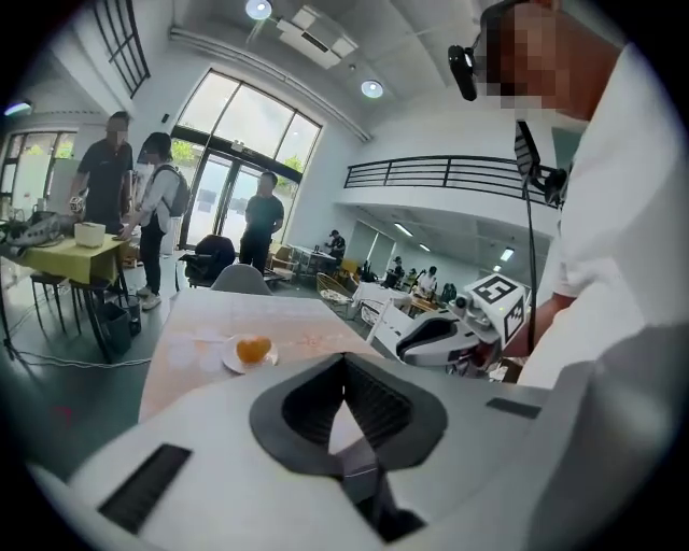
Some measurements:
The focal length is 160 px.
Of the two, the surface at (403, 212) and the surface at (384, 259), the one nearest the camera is the surface at (403, 212).
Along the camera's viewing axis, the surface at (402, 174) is 3.55 m out.
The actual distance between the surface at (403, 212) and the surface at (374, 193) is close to 1.11 m.
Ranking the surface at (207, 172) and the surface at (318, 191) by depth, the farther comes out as the surface at (318, 191).
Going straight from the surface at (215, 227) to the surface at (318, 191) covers 2.96 m.
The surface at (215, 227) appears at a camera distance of 3.22 m.
